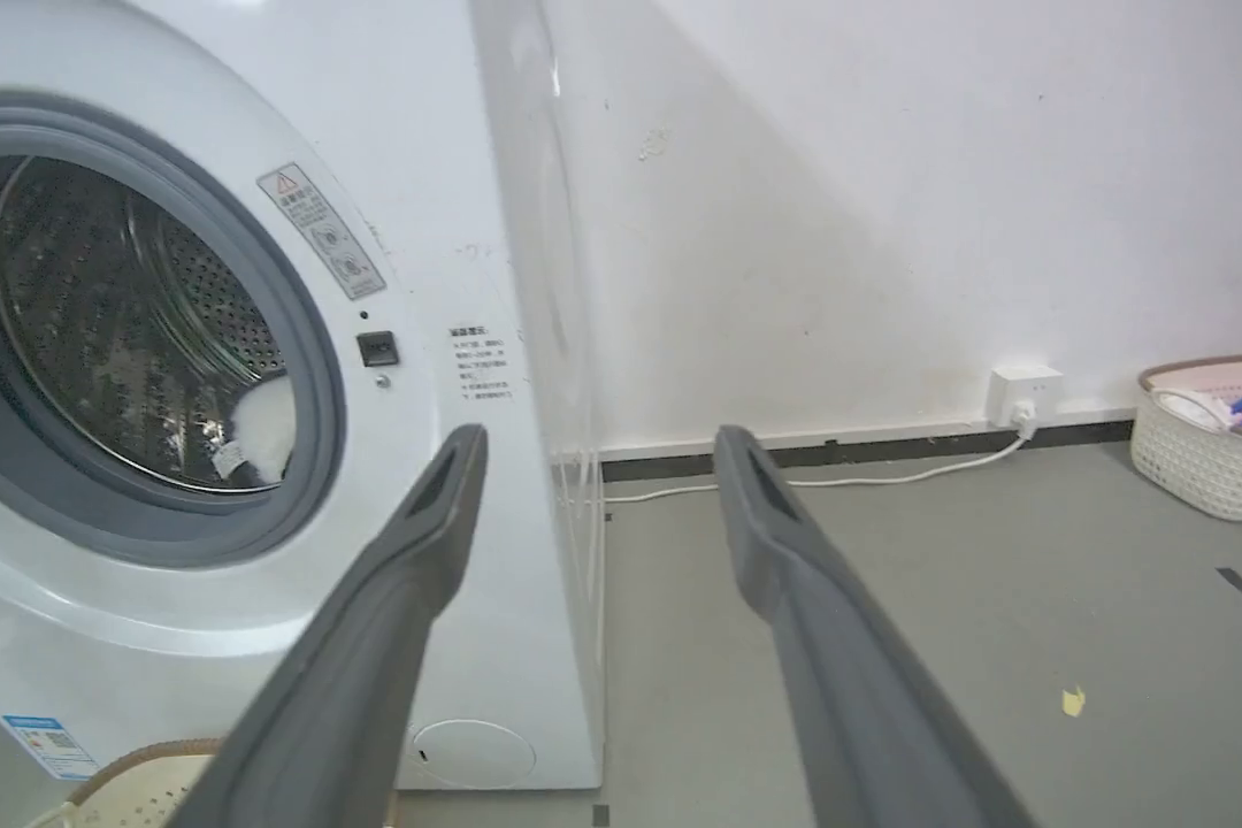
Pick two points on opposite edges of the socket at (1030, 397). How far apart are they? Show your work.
Real size: about 10.5 cm
Edge pixels: (988, 397), (1060, 397)
Size in pixels = 1060 - 988 = 72 px
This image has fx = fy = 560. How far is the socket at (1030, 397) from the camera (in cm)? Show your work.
Depth = focal length * real size / size in pixels = 560 * 10.5 / 72 = 81.7 cm
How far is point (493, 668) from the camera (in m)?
0.45
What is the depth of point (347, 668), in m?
0.06
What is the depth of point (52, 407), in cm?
47.9
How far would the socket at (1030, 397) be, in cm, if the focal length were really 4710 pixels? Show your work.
Depth = focal length * real size / size in pixels = 4710 * 10.5 / 72 = 686.9 cm
